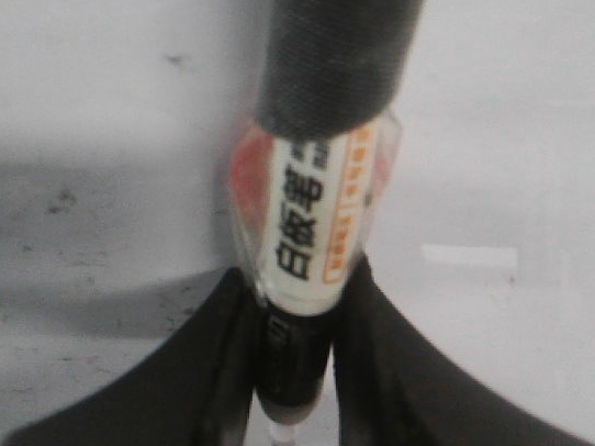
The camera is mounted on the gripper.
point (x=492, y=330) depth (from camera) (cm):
13.8
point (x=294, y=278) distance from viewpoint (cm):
9.6
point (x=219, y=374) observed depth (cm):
7.8
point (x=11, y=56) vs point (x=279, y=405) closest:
point (x=11, y=56)
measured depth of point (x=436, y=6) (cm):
8.9
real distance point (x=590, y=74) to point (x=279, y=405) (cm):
9.0
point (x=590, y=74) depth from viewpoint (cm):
9.6
